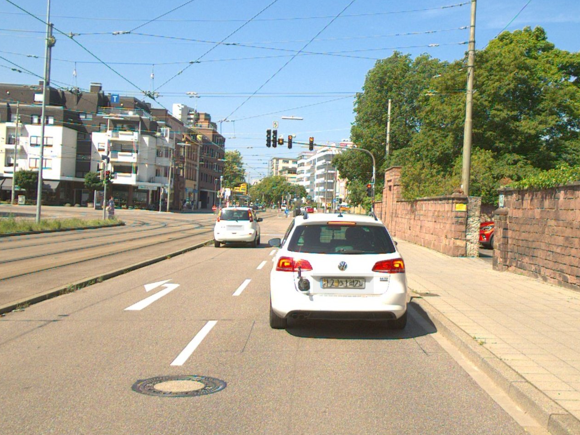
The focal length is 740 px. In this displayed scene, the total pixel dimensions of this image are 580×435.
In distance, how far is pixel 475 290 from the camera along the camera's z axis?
13.2 metres

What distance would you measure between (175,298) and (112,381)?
6097mm

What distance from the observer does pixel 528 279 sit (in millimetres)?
15476

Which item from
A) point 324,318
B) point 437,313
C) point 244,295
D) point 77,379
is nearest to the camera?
point 77,379

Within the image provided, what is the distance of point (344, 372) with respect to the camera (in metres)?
7.09

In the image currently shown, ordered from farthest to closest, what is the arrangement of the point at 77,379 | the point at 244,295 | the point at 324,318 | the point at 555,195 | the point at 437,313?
the point at 555,195
the point at 244,295
the point at 437,313
the point at 324,318
the point at 77,379

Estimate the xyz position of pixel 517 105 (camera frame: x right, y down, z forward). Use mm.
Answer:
(14784, -6929, 47335)

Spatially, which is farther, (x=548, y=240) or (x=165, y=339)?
(x=548, y=240)

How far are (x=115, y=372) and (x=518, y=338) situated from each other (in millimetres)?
4338

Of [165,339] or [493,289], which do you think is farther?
[493,289]

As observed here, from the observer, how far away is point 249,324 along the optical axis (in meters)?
10.0

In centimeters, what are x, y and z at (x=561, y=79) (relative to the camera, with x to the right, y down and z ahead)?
(2007, -968, 5344)

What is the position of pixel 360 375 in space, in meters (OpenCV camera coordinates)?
(0.68, 1.46, 7.15)

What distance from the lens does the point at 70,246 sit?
80.4 feet

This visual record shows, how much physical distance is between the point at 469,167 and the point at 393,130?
28.9 m

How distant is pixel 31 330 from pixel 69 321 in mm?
836

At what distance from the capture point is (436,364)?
7.31 m

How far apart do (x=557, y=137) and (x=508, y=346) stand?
46.7 metres

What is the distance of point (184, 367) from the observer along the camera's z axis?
7.22m

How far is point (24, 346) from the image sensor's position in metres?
8.40

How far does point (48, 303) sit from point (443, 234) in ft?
55.1

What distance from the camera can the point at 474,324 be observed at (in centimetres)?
913

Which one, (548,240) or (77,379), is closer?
(77,379)
